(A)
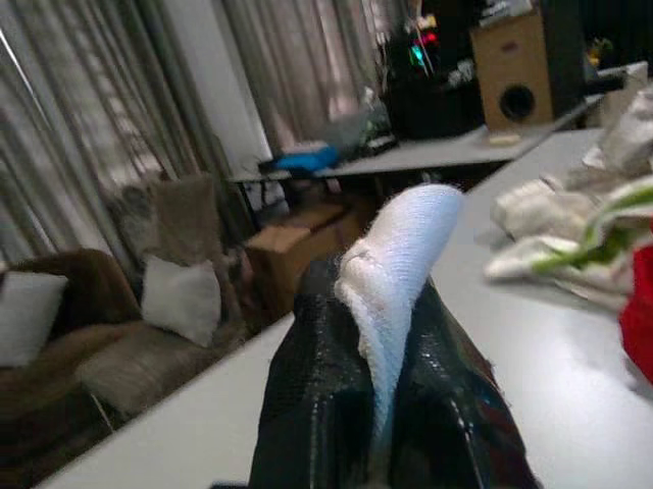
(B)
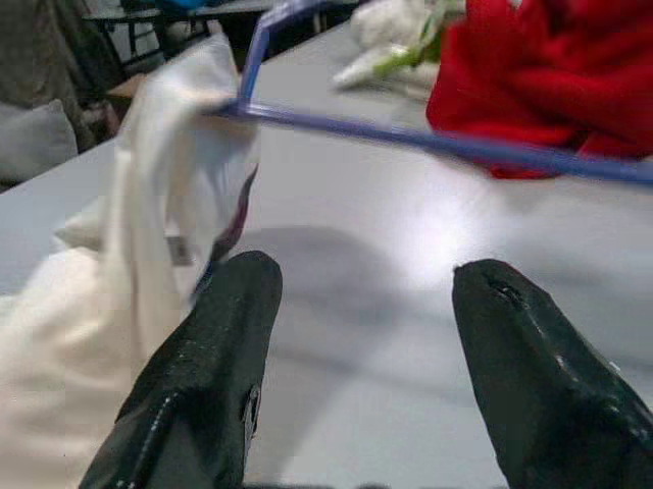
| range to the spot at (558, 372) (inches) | 2.4 |
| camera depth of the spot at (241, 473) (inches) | 2.8 |
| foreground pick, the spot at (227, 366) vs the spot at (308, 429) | spot at (227, 366) |
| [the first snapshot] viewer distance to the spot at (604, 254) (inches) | 18.6 |
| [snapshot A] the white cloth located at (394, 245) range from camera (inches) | 2.6 |
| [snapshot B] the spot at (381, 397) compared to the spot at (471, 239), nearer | spot at (381, 397) |
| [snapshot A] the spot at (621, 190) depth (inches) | 18.4 |
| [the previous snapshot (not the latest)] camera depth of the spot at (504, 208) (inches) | 25.0 |
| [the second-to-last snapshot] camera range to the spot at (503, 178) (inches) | 35.7 |
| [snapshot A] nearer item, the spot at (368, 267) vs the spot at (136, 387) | spot at (368, 267) |
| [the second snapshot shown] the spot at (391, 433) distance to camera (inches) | 7.7 |
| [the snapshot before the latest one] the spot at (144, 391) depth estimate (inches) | 42.0 |
